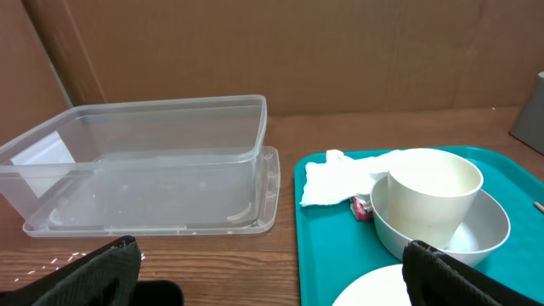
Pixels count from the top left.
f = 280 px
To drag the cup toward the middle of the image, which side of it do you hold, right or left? Left
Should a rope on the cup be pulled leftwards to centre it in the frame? Yes
